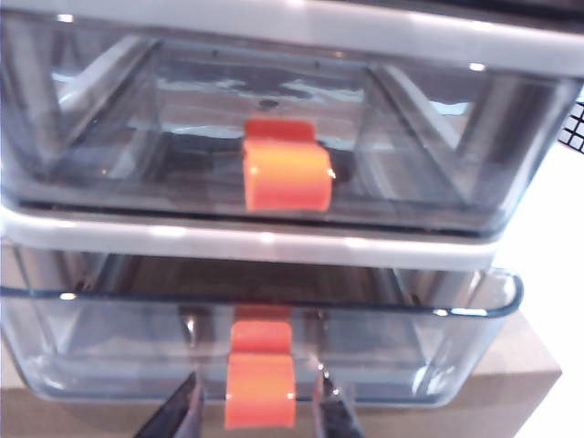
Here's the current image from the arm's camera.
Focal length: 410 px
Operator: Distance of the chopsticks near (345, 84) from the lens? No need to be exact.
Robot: no chopsticks in view
